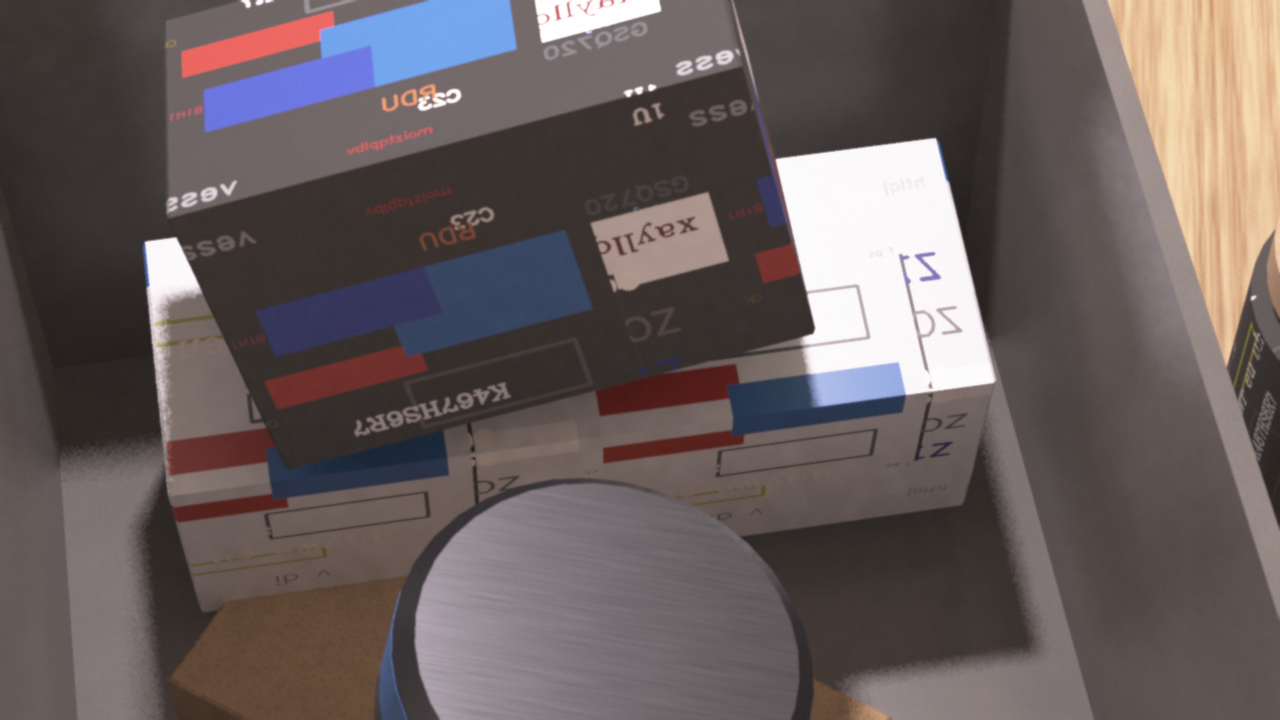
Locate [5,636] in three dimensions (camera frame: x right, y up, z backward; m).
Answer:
(-0.134, -0.058, -0.654)

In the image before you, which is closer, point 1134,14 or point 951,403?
point 951,403

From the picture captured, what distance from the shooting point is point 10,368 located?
0.730 meters

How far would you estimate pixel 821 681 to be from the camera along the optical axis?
775mm

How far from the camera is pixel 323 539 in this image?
74.2 centimetres

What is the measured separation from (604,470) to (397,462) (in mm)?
52

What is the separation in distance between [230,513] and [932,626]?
0.602 feet

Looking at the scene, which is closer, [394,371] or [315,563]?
[394,371]

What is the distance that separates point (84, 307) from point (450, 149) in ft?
0.693

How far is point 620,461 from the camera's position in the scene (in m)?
0.730

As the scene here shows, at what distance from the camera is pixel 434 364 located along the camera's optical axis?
0.670 m

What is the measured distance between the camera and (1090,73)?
68.3 centimetres

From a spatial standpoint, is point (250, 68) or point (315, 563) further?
point (315, 563)

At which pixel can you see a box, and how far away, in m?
(471, 204), 0.640 m

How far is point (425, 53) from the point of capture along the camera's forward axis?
0.650m

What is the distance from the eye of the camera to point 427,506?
735 millimetres

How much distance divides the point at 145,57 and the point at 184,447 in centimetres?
9.4

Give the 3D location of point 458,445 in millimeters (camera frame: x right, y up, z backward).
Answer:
(-42, -20, -714)
